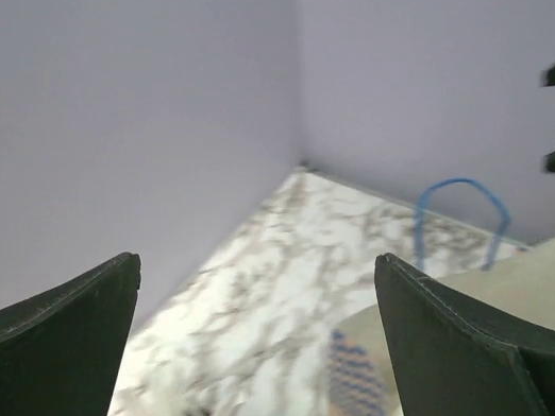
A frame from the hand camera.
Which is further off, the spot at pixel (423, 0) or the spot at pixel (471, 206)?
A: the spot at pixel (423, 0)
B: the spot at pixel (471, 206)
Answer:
B
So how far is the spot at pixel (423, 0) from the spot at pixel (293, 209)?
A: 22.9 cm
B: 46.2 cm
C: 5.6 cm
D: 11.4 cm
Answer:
B
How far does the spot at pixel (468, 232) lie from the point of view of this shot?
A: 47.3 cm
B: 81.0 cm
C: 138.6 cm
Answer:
B
